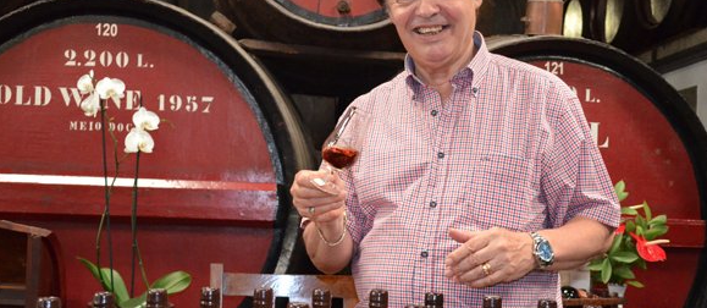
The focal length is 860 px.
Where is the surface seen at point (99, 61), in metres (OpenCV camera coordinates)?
(-0.70, -0.25, 2.37)

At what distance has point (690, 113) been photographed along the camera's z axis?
2543 mm

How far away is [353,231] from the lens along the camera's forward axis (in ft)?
6.06

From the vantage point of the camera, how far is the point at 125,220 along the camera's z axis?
2.33 metres

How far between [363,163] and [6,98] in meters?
1.11

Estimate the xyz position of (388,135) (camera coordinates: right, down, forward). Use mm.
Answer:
(75, -39, 1815)

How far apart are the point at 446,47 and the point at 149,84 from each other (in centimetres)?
100

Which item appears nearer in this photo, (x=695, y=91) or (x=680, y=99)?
(x=680, y=99)

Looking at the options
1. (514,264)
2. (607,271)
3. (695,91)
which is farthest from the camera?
(695,91)

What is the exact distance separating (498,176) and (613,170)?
3.18 feet

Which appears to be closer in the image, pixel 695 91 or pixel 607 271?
pixel 607 271

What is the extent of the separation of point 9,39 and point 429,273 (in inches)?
55.4

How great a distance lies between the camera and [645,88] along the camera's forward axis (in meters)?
2.59

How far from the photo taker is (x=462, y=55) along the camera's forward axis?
177 cm

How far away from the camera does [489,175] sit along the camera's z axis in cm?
171

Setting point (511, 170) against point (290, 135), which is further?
point (290, 135)

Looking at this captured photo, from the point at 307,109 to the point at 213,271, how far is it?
1.67 m

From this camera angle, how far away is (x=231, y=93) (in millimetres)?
2376

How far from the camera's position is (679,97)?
259cm

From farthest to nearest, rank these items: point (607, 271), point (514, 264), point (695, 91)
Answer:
1. point (695, 91)
2. point (607, 271)
3. point (514, 264)

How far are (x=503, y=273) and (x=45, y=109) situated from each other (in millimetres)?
1424

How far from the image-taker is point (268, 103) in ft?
7.74

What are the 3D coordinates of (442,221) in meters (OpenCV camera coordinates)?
(0.18, 0.13, 1.69)
